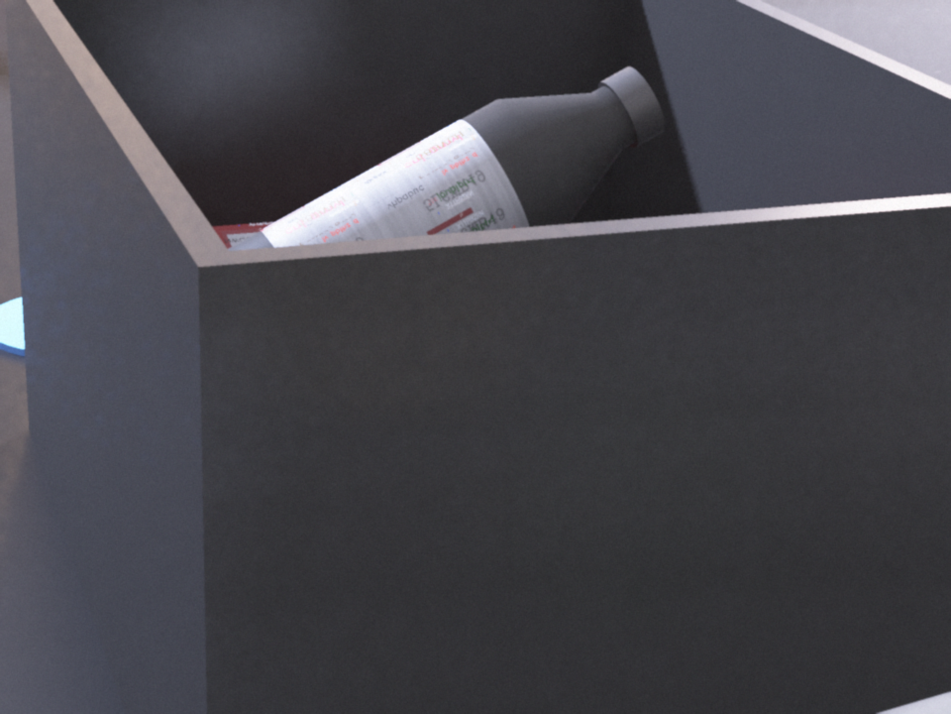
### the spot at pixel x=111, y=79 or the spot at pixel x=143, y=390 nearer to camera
the spot at pixel x=143, y=390

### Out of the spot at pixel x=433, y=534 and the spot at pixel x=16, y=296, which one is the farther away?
the spot at pixel x=16, y=296

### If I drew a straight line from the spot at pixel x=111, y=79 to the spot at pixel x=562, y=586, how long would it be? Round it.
40 cm

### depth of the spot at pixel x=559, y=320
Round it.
53 cm

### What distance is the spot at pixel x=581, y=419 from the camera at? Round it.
55 cm

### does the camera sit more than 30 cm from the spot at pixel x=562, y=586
yes

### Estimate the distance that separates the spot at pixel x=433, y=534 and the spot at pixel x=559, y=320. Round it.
7 cm

